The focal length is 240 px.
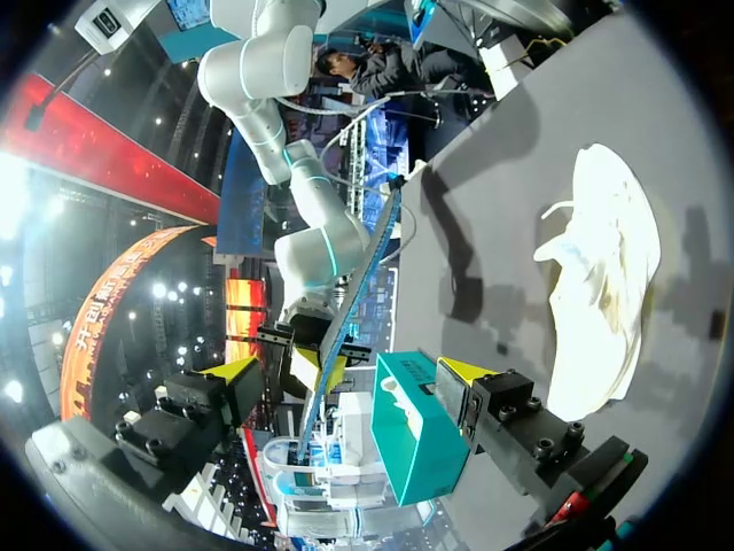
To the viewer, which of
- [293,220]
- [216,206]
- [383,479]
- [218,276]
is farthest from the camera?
[218,276]

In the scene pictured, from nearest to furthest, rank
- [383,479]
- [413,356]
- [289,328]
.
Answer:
[289,328] → [413,356] → [383,479]

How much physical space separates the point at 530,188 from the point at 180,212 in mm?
5053

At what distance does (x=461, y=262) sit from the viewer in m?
0.535

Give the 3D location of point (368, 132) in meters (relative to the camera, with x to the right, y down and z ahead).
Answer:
(0.101, -1.600, 2.402)

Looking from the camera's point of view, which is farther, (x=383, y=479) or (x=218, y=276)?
(x=218, y=276)

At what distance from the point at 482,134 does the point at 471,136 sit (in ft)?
0.147

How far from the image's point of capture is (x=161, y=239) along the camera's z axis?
355.3 cm

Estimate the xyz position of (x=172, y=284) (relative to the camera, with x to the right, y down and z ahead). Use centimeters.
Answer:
(-410.0, 20.3, 416.5)

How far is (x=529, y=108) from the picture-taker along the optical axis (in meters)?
0.261

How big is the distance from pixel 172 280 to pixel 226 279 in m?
1.640

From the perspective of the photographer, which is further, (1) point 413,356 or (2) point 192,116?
(2) point 192,116

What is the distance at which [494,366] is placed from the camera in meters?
0.381

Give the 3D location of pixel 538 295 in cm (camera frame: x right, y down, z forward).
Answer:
(27.2, 3.2, 29.6)

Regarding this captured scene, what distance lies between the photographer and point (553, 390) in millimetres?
158

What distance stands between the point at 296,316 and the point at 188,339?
6.274 m

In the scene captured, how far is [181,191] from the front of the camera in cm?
352.7

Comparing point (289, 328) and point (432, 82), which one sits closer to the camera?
point (289, 328)

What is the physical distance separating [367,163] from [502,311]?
96.53 inches

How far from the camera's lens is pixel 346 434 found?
13.989 feet

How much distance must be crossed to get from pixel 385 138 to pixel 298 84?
2.500 metres

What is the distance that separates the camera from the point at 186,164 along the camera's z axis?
3886mm

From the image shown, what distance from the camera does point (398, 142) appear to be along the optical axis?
2453 mm
